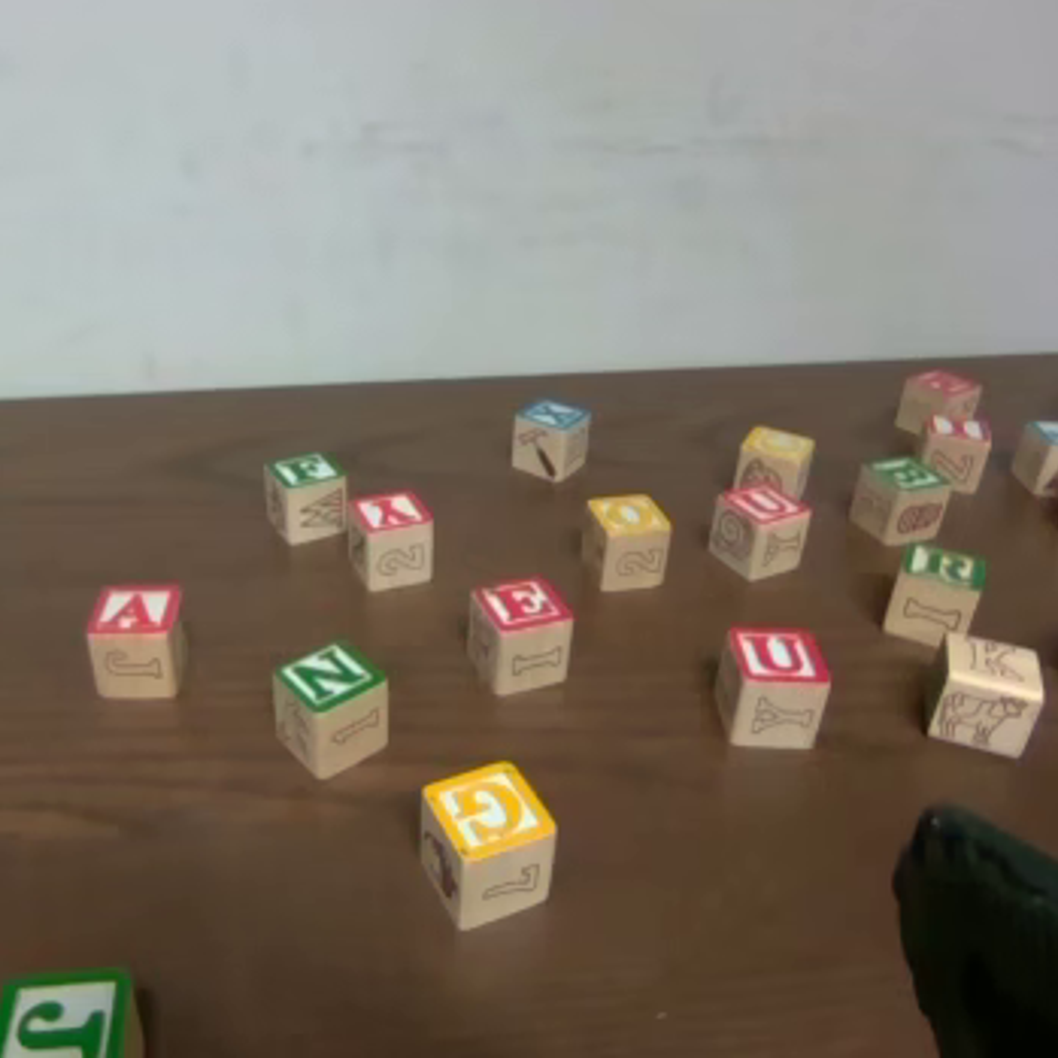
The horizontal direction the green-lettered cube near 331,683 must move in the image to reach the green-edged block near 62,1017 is left.
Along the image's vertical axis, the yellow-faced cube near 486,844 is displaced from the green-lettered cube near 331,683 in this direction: down.
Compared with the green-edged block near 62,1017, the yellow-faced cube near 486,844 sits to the right in the photo.
